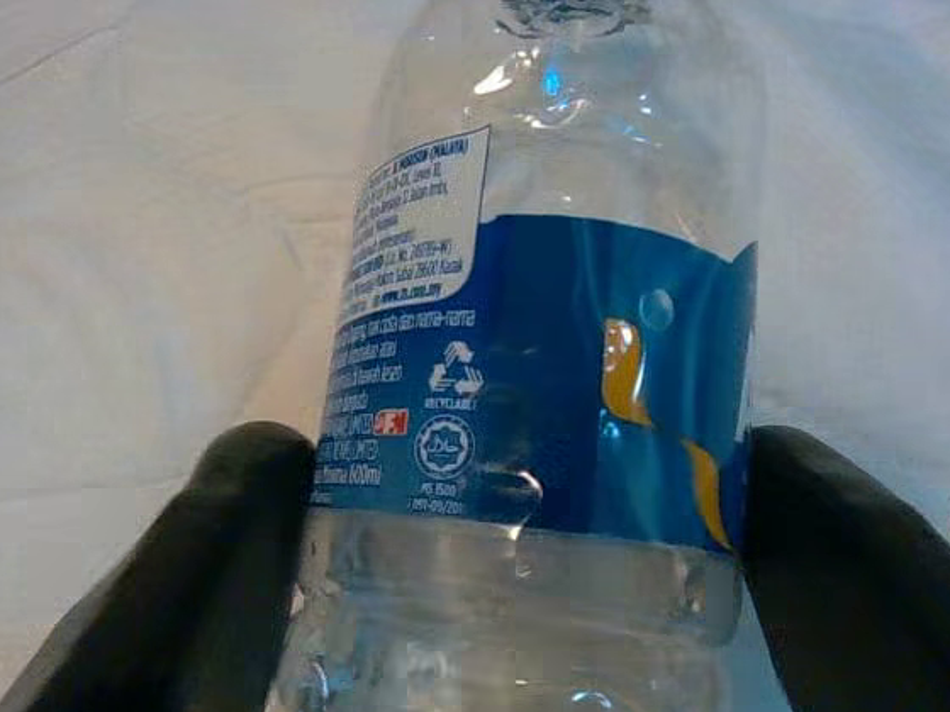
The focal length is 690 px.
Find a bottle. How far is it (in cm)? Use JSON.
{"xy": [519, 580], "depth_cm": 7.3}
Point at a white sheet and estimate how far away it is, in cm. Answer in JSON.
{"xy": [139, 168], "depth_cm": 16.6}
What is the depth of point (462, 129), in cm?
8.8
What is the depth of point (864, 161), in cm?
13.4
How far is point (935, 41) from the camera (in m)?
0.141
